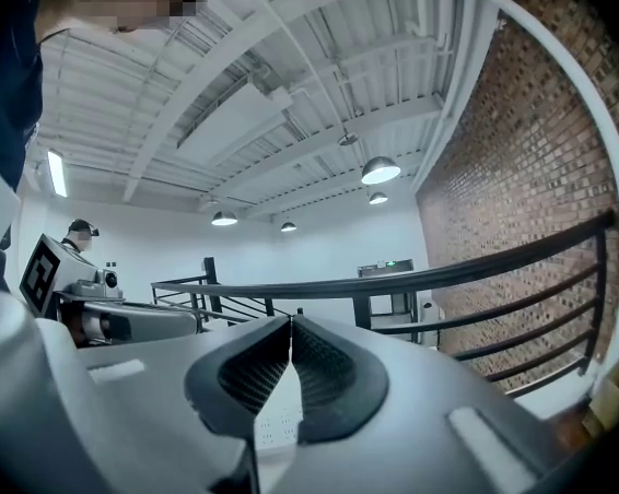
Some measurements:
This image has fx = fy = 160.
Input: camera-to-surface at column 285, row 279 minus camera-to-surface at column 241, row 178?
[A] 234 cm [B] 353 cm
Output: B
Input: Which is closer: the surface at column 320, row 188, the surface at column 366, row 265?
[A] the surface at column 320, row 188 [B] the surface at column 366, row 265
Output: A
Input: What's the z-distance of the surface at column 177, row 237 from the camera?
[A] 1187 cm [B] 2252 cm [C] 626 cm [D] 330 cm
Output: D
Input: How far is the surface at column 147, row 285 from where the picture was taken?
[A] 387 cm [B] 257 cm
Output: B
